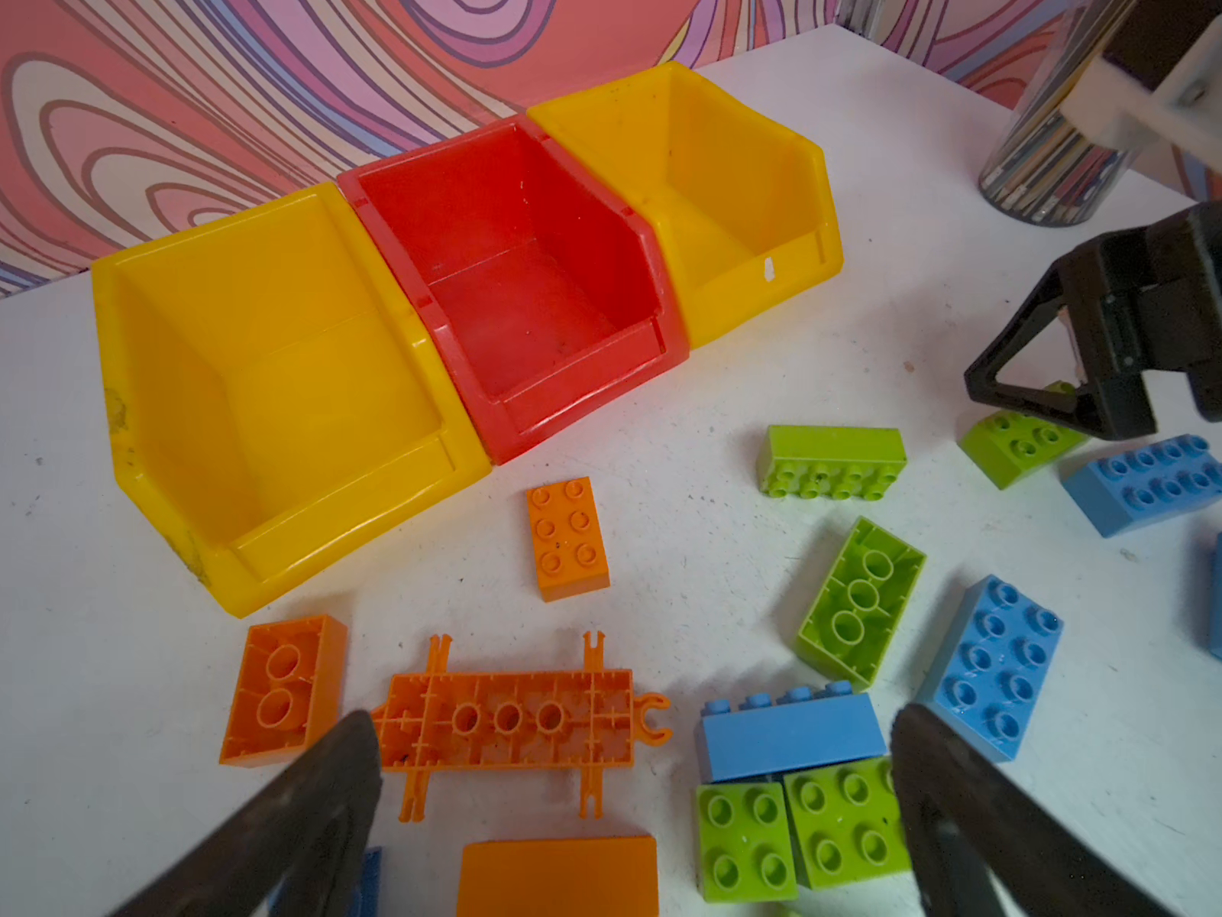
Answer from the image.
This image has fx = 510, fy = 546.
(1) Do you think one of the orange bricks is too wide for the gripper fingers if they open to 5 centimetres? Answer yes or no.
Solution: no
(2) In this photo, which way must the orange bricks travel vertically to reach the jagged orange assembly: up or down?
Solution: down
